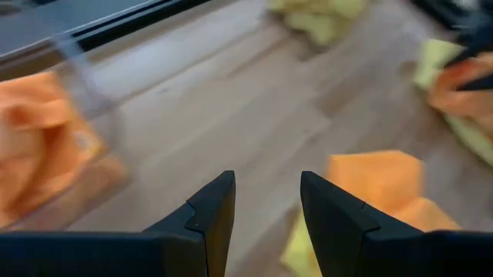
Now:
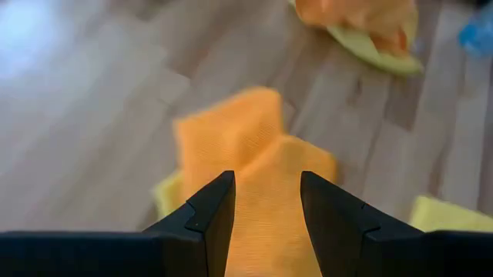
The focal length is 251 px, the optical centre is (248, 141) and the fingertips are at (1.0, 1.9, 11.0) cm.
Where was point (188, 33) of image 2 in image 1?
[333, 82]
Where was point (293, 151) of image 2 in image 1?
[432, 213]
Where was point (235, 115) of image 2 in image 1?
[381, 167]
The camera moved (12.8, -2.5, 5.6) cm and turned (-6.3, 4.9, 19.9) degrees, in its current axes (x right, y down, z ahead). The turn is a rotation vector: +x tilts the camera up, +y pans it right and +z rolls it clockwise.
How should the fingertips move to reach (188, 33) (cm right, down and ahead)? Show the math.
Match in image 1: (333, 82)
Lens distortion: small
With the camera's turn undone = (333, 82) rotated by (6.3, -4.9, -19.9) degrees = (283, 32)
Disparity in x = 283 - 188 = 95 px
Pixels from centre = 283 - 248 = 35 px
Depth = (focal length × move right - pixels from centre × move ahead) / disparity = (251 × 12.8 - 35 × 5.6) / 95 = (3212.8 - 196) / 95 = 3016.8 / 95 = 31.8 cm
Right of the camera ≈ -7.6 cm
Down from the camera ≈ -13.8 cm
From the fingertips = (right, down, depth) - fingertips = (-7.6, -13.8, 31.8) - (1.0, 1.9, 11.0) = (-8.6, -15.7, 20.8) cm
Would the fingertips close on that exact spot? no
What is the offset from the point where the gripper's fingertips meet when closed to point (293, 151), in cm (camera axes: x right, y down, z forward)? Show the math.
Match in image 1: (432, 213)
Lens distortion: small
With the camera's turn undone = (432, 213) rotated by (6.3, -4.9, -19.9) degrees = (407, 123)
Disparity in x = 407 - 293 = 114 px
Pixels from centre = 407 - 248 = 159 px
Depth = (focal length × move right - pixels from centre × move ahead) / disparity = (251 × 12.8 - 159 × 5.6) / 114 = (3212.8 - 890.4) / 114 = 2322.4 / 114 = 20.4 cm
Right of the camera = (x - centre x) × depth / focal length = (293 - 248) × 20.4 / 251 = 3.7 cm
Down from the camera = (y - centre y) × depth / focal length = (151 - 141) × 20.4 / 251 = 0.8 cm
From the fingertips = (right, down, depth) - fingertips = (3.7, 0.8, 20.4) - (1.0, 1.9, 11.0) = (2.7, -1.1, 9.4) cm
Would the fingertips close on that exact spot? no
